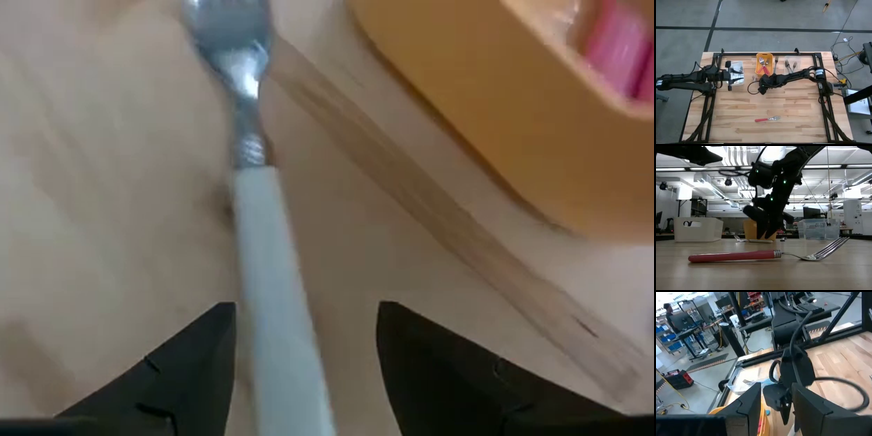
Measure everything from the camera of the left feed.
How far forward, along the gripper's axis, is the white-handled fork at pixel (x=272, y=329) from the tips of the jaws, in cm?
0.5 centimeters
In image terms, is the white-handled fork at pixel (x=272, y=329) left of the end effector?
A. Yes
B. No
A
